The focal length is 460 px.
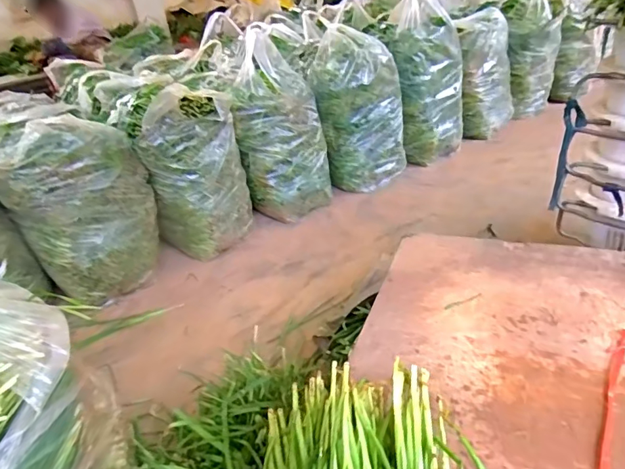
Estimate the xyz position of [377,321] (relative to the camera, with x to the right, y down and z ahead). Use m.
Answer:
(0.086, 0.114, 0.607)

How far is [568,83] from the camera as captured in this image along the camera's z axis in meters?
2.27

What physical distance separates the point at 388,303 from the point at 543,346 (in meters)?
0.20

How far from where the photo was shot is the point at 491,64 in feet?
6.18

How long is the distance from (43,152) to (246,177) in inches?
23.78

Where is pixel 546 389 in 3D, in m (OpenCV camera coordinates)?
(0.245, 0.163, 0.485)

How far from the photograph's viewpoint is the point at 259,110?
147.5 centimetres

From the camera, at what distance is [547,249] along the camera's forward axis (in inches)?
27.67

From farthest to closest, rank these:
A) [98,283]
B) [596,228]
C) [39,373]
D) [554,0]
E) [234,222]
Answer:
[554,0] → [234,222] → [98,283] → [596,228] → [39,373]

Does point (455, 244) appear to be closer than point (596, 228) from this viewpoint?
Yes

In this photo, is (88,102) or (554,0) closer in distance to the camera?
(88,102)

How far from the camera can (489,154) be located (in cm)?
193.4

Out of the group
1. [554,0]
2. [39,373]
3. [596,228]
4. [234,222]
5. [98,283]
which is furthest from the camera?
[554,0]

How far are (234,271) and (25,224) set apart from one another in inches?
21.89

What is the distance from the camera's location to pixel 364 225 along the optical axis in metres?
1.52

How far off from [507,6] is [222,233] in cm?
165.8

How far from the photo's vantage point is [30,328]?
521 millimetres

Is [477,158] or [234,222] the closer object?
[234,222]

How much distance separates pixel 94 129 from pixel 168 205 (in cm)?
27.7

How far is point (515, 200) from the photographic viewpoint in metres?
1.55

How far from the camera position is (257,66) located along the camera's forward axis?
1.43 metres

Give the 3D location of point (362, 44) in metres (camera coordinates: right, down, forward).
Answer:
(0.173, -0.653, 1.593)

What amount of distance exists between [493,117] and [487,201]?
1.862 ft
